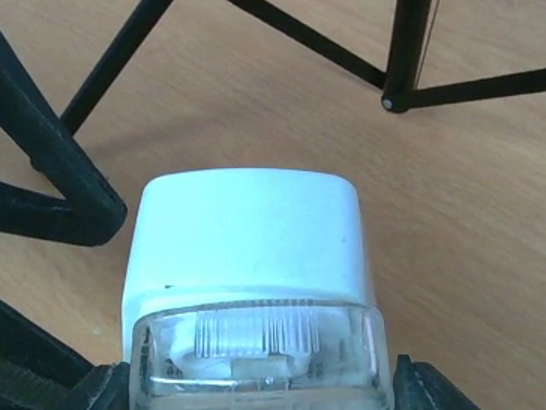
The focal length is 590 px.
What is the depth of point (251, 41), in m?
0.44
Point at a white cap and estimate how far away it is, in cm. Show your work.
Position in the image: (224, 236)
Edge pixels: (128, 272), (360, 220)
Apparent span = √((360 − 128)² + (272 − 220)²) = 238 px
Actual span ≈ 3.9 cm
Depth = focal length × actual span ÷ apparent span = 590 × 3.9 ÷ 238 = 9.7 cm
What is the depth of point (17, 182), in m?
0.37
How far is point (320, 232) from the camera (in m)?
0.10
